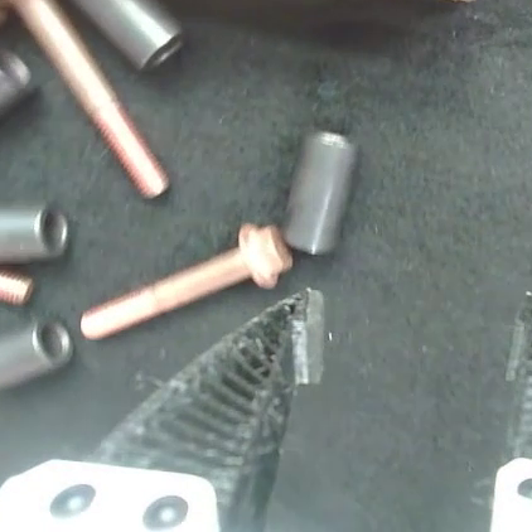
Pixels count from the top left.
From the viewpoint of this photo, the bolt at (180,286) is 18.5 cm away.
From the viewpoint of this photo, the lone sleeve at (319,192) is 17.6 cm away.
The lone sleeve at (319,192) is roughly 1.8 cm across.
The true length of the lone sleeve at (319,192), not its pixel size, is 3.9 cm.
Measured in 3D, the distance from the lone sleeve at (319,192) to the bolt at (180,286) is 5.5 cm.
